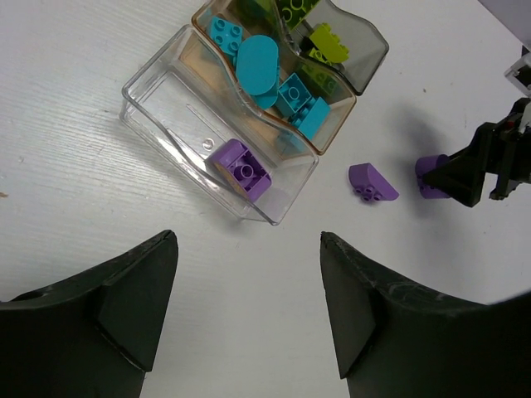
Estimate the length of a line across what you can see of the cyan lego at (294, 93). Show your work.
Actual size ~ 3.9 cm
Endpoints: (277, 108), (304, 85)
Size in pixels = sqrt((304 - 277)**2 + (108 - 85)**2) = 35 px
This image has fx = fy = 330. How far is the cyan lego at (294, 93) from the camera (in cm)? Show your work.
Depth = focal length * actual size / size in pixels = 330 * 3.9 / 35 = 36.8 cm
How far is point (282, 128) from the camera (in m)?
0.296
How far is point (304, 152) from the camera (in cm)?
31.5
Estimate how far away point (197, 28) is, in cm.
25.0
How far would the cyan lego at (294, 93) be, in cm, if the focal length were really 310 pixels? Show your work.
Depth = focal length * actual size / size in pixels = 310 * 3.9 / 35 = 34.5 cm
